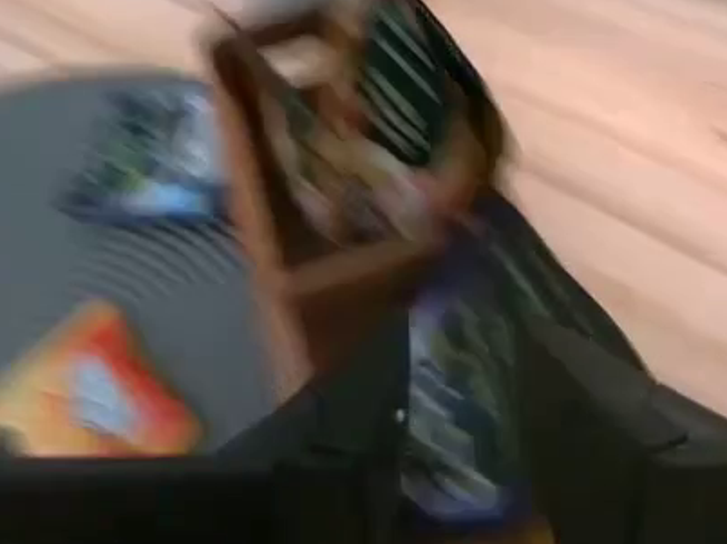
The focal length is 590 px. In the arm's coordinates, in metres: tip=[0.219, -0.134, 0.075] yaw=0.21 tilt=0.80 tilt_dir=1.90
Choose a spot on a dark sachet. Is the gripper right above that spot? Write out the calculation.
Dark sachet: at (460, 396)
Spot straight below the gripper: (471, 362)
Gap right in the picture ~ -0.002 m
Gap up in the picture ~ -0.007 m
Picture right, in the arm's axes = (cos(yaw), sin(yaw)) = (cos(0.21), sin(0.21)) = (0.978, 0.208)
Picture up, in the arm's axes = (-sin(yaw), cos(yaw)) = (-0.208, 0.978)
Move = gap right * picture right + gap up * picture up = -0.002 * (0.978, 0.208) + (-0.007) * (-0.208, 0.978) = (0.000, -0.007) m
Target = tip + move = (0.219, -0.134) + (0.000, -0.007) = (0.219, -0.141) m
Distance to move = sqrt(0.000**2 + (-0.007)**2) = 0.007 m
Lined up (within 0.02 m)? 0.007 < 0.02, so yes
